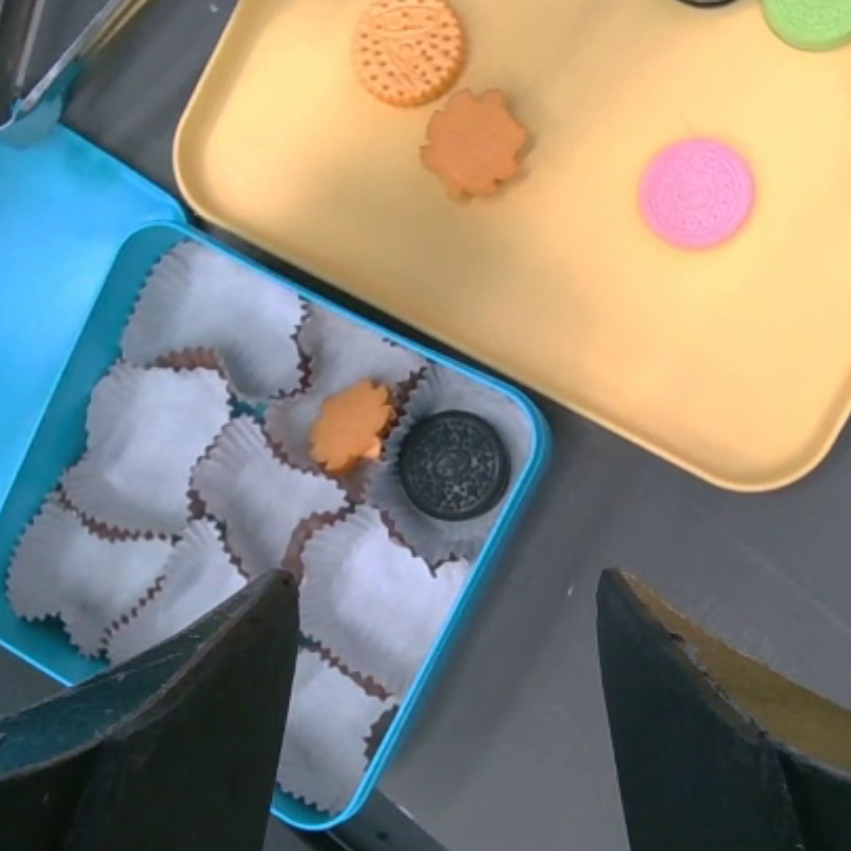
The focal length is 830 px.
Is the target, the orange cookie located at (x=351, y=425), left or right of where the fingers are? Left
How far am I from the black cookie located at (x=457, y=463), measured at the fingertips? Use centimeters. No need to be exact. ~20 cm
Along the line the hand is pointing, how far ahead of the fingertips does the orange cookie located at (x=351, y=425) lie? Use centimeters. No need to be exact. ~16 cm
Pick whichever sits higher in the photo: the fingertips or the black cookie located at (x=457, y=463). The black cookie located at (x=457, y=463)
